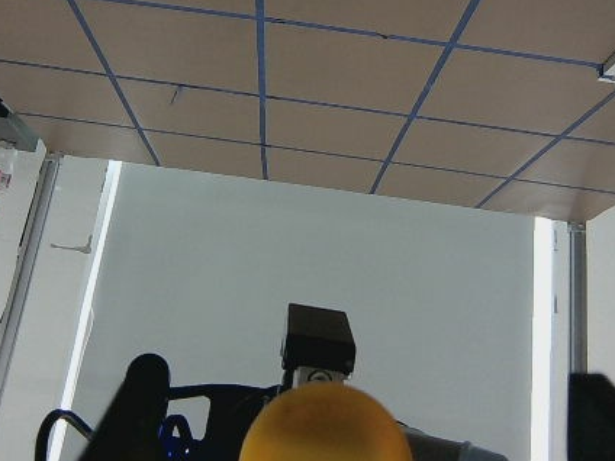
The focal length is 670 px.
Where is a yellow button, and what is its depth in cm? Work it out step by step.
Location: (324, 442)
Endpoints: (245, 439), (405, 439)
Span in pixels = 405 − 245 = 160 px
True span ≈ 3.8 cm
Distance = focal length × true span ÷ span in pixels = 670 × 3.8 ÷ 160 = 15.9 cm
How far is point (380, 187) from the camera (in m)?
1.454
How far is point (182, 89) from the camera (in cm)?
107.1
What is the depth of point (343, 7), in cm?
78.8
